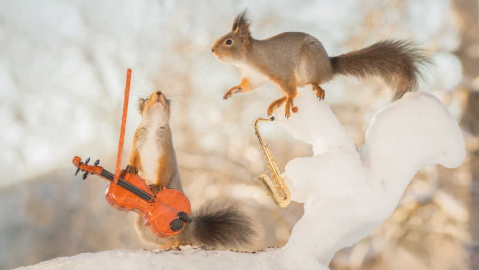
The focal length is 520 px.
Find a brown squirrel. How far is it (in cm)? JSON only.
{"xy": [312, 62], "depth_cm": 85.2}
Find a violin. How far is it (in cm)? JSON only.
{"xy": [138, 192], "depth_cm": 83.4}
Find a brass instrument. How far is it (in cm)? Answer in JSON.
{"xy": [265, 180], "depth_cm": 81.7}
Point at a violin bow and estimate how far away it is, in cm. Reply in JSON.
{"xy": [123, 127], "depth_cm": 81.2}
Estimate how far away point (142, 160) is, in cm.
91.6
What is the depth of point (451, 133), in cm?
75.4
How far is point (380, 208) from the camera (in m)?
0.764
